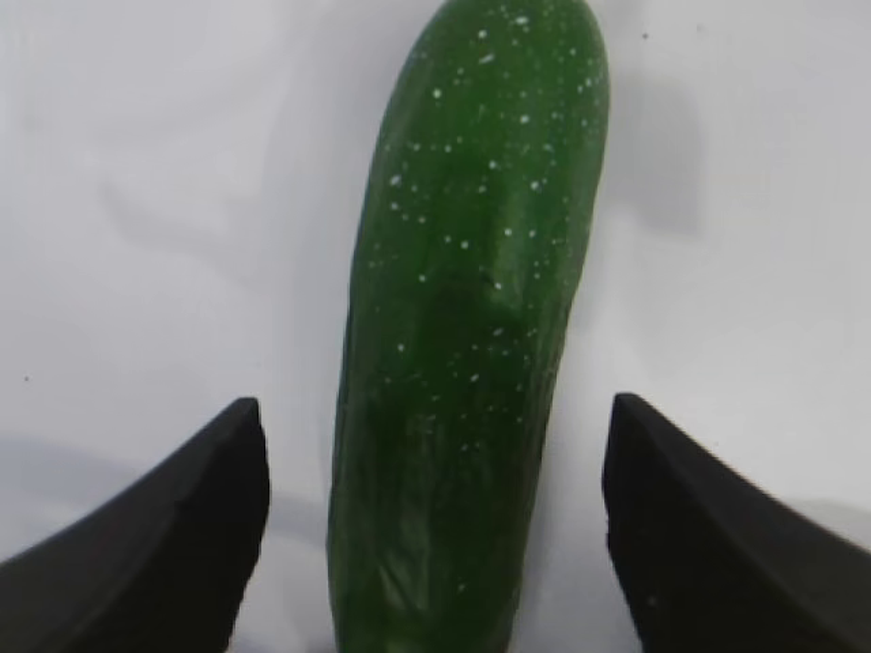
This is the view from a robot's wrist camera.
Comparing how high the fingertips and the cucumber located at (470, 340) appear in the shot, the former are lower.
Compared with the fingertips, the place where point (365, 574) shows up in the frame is lower.
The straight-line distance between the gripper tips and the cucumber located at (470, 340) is 20mm.
